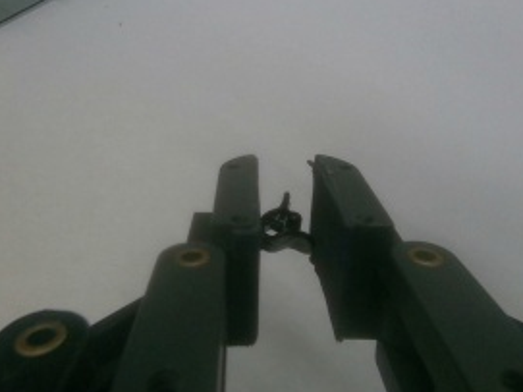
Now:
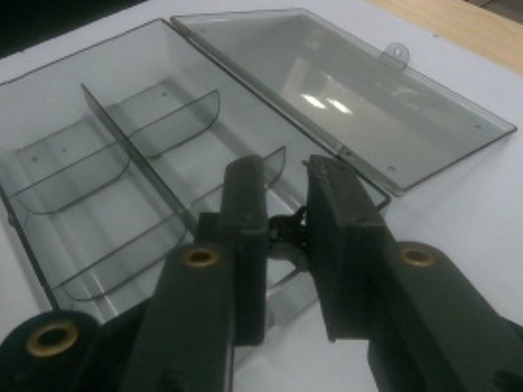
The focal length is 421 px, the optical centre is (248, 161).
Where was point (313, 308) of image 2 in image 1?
out of view
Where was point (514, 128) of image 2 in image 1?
out of view
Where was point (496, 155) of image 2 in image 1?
out of view
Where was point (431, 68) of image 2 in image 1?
out of view
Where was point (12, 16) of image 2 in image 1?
out of view
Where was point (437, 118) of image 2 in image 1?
out of view
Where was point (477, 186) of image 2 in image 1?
out of view
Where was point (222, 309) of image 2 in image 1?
on the gripper
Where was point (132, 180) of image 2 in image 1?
out of view
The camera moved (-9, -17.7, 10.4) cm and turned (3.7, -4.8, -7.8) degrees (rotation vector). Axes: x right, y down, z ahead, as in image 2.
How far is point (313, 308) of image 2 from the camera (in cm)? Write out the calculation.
Same point in image 1: out of view, so can't triangulate
Estimated depth: about 18.5 cm
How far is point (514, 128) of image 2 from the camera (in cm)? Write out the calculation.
Same point in image 1: out of view, so can't triangulate
Estimated depth: about 24.6 cm
